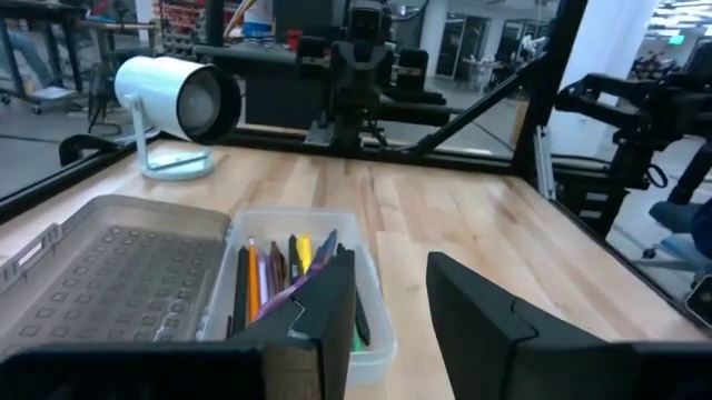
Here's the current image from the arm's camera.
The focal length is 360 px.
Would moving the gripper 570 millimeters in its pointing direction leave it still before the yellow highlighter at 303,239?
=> No.
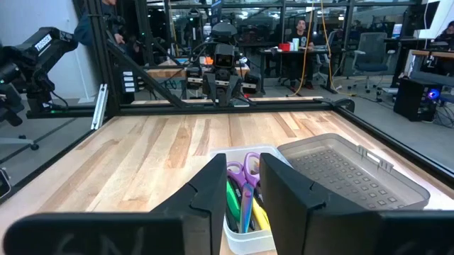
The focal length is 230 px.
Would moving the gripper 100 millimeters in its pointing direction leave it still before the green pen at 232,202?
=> Yes.
